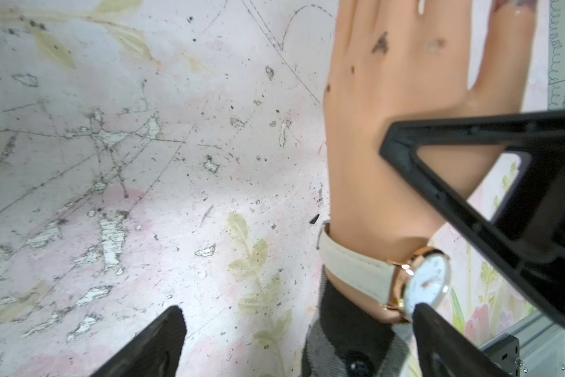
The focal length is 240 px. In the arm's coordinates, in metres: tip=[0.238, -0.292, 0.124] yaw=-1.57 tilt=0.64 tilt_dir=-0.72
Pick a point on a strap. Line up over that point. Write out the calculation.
Strap: pixel (362, 271)
Where the gripper would land: (239, 250)
Offset right in the picture ≈ 0.038 m
Offset up in the picture ≈ 0.010 m (as if seen from straight overhead; perspective puts the point's pixel below the landing spot)
Picture right, in the arm's axes = (cos(yaw), sin(yaw)) = (cos(-1.57), sin(-1.57)) = (0.001, -1.000)
Picture up, in the arm's axes = (-sin(yaw), cos(yaw)) = (1.000, 0.001)
Move = offset right · picture right + offset up · picture up = 0.038 · (0.001, -1.000) + 0.010 · (1.000, 0.001) = (0.010, -0.038) m
New position = tip + move = (0.238, -0.292) + (0.010, -0.038) = (0.248, -0.330) m
Distance to move = √(0.010² + (-0.038)²) = 0.039 m
Lined up before the move (within 0.02 m)? 0.039 ≥ 0.02, so no
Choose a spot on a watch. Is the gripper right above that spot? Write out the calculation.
Watch: pixel (414, 281)
Where the gripper would land: (239, 250)
Offset right in the picture ≈ 0.056 m
Offset up in the picture ≈ 0.008 m (as if seen from straight overhead; perspective puts the point's pixel below the landing spot)
Picture right, in the arm's axes = (cos(yaw), sin(yaw)) = (cos(-1.57), sin(-1.57)) = (0.001, -1.000)
Picture up, in the arm's axes = (-sin(yaw), cos(yaw)) = (1.000, 0.001)
Move = offset right · picture right + offset up · picture up = 0.056 · (0.001, -1.000) + 0.008 · (1.000, 0.001) = (0.008, -0.056) m
New position = tip + move = (0.238, -0.292) + (0.008, -0.056) = (0.246, -0.348) m
Distance to move = √(0.008² + (-0.056)²) = 0.057 m
Lined up (within 0.02 m)? 0.057 ≥ 0.02, so no
